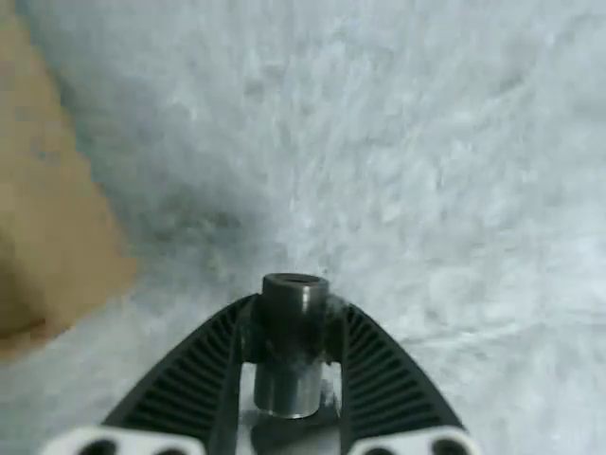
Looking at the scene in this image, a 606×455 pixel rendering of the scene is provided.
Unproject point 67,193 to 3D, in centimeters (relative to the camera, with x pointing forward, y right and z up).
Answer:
(14.9, -8.6, 1.2)

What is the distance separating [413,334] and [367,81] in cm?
9.3

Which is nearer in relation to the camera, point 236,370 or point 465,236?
point 236,370

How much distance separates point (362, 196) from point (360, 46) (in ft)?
0.169

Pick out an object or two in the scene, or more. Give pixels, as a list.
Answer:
- box wall (44,246)

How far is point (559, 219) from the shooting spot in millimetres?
156

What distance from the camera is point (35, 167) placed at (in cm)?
14.8

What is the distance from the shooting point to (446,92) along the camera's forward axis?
15.0 centimetres

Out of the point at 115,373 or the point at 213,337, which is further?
the point at 115,373

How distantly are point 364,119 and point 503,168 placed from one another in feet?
0.173

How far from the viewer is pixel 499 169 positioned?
0.153m

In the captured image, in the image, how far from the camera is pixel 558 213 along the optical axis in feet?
0.511

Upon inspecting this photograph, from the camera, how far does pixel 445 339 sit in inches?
6.27

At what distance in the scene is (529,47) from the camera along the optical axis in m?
0.149

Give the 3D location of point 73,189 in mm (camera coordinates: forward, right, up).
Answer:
(149, -84, 13)

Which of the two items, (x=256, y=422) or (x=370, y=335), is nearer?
(x=370, y=335)

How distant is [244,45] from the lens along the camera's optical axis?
146 millimetres

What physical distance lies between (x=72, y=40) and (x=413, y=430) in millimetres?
156
